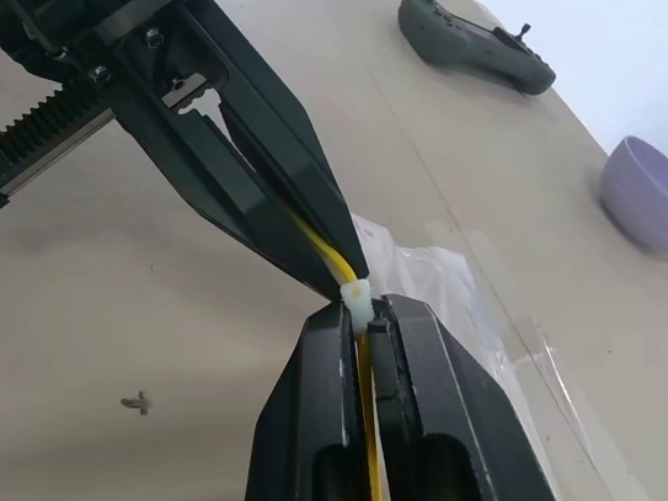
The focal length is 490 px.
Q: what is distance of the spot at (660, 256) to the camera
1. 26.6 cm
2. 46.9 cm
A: 2
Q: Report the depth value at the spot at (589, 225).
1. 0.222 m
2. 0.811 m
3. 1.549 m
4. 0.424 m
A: 4
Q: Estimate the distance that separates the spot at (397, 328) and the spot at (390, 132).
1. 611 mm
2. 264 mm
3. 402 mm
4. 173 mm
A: 2
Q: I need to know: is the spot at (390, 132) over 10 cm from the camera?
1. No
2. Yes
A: 2
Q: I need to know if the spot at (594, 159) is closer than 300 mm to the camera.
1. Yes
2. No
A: 2
